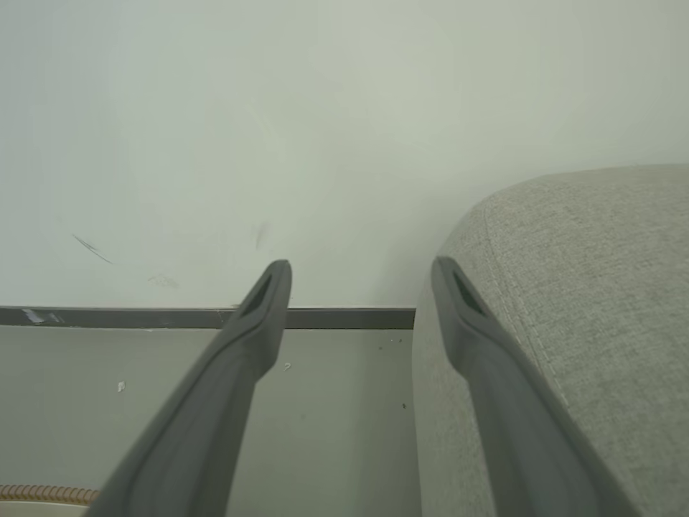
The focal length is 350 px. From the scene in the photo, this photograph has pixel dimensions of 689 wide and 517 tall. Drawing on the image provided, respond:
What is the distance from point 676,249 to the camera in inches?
5.86

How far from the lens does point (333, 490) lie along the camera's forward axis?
0.389 meters

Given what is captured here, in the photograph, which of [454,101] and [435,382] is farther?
[454,101]

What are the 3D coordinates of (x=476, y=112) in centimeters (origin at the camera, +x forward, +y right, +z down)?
(32.9, 12.5, -13.7)

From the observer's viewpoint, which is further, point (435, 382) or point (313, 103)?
point (313, 103)

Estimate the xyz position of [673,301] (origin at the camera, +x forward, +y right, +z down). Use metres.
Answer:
(0.131, 0.126, 0.017)

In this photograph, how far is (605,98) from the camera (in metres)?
0.309

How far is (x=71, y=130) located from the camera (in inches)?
14.63

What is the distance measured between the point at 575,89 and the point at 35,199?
0.619 m

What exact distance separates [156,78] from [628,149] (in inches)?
18.17

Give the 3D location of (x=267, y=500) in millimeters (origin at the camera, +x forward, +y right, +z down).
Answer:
(386, -84, 267)

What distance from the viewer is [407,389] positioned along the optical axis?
0.474 m

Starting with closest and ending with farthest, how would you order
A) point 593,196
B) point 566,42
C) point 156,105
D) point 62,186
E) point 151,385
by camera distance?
point 593,196 < point 566,42 < point 156,105 < point 62,186 < point 151,385

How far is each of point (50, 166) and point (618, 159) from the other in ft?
2.043

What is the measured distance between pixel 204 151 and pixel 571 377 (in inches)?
14.82

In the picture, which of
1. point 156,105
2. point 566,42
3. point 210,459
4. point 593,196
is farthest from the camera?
point 156,105

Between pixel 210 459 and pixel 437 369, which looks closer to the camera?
pixel 210 459

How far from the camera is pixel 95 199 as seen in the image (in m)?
0.431

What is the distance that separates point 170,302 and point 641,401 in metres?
0.577

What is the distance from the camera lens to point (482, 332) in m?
0.076

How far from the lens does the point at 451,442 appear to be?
0.179 meters

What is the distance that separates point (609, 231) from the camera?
169 mm

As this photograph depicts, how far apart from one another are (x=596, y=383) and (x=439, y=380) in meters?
0.094
